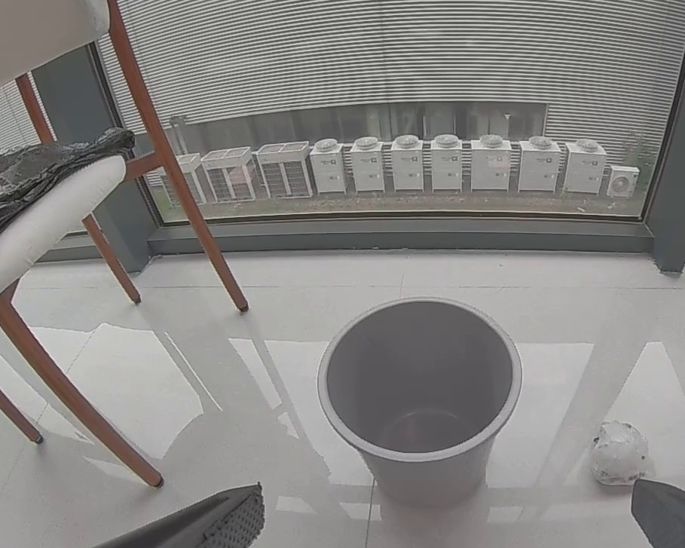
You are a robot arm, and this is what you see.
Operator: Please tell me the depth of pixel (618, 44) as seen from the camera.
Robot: 59.7 centimetres
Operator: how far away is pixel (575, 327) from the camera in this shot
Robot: 65.4 centimetres
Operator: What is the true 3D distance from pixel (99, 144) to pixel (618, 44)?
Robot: 94.0 centimetres
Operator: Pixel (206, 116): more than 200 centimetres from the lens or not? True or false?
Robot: False
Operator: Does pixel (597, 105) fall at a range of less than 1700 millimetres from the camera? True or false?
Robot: True
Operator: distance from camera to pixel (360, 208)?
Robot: 98.8 centimetres
